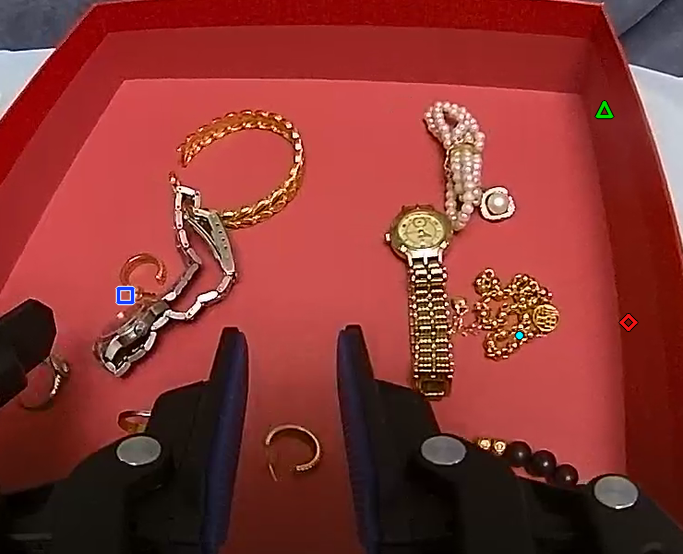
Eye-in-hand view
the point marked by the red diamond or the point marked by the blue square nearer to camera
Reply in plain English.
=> The point marked by the red diamond is the nearer one.
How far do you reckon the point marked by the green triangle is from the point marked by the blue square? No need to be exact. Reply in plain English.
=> Around 199mm, point to point.
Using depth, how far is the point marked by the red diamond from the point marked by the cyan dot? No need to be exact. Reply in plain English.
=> It comes to 37mm.
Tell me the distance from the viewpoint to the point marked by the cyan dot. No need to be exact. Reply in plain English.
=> Maybe 178mm.
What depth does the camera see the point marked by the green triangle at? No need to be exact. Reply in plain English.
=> The depth is 204mm.
